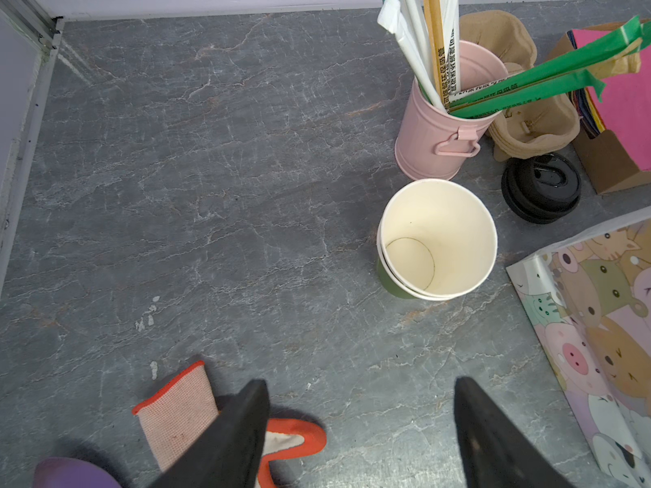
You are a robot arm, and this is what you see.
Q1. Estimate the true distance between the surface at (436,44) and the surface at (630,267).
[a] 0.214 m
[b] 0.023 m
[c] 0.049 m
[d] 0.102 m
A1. a

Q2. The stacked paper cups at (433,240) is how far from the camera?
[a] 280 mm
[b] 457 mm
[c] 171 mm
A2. a

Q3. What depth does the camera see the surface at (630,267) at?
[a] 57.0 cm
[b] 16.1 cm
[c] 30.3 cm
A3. b

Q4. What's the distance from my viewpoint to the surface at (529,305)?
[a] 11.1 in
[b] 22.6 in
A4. a

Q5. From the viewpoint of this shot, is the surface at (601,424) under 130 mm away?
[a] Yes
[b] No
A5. b

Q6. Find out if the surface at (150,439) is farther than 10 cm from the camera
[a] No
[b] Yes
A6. b

